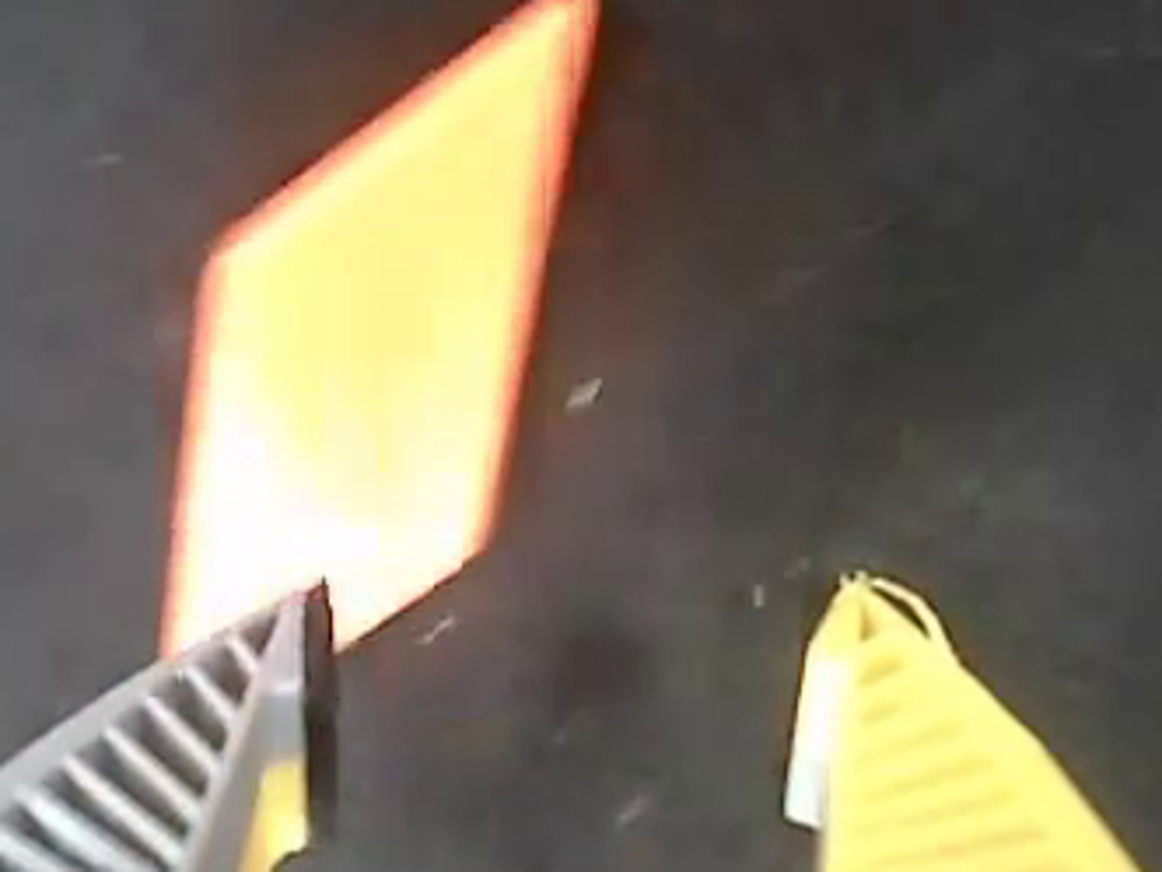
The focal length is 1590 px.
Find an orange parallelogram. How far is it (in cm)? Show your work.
Location: (372, 327)
Edges: (199, 279), (531, 350)
Size in the image = √((531 - 199)² + (350 - 279)²) = 340 px
True size ≈ 3.2 cm
Depth = focal length · true size / size in the image = 1590 · 3.2 / 340 = 15.0 cm
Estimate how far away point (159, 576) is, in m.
0.161
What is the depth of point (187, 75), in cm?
14.1
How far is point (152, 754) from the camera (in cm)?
10.8
